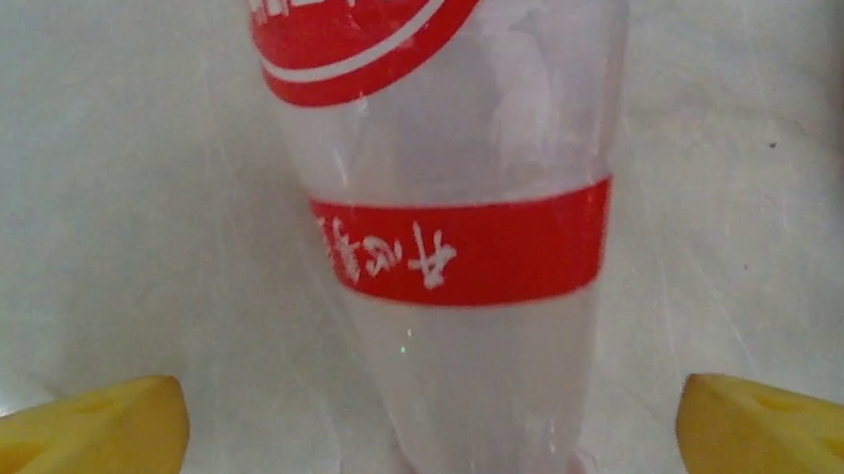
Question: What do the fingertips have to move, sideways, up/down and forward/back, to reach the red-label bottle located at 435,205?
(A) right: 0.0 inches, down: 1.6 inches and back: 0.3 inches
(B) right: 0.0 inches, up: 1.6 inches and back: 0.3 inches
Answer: B

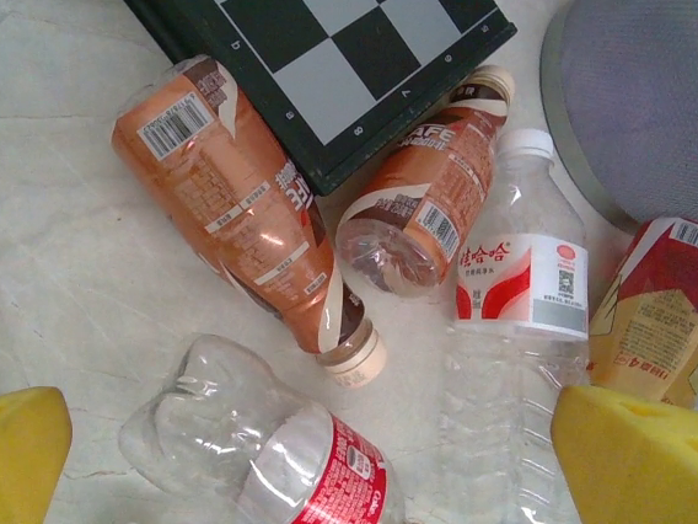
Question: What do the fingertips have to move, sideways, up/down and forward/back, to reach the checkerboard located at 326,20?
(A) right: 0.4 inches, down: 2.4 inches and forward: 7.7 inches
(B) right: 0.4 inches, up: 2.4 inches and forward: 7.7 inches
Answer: B

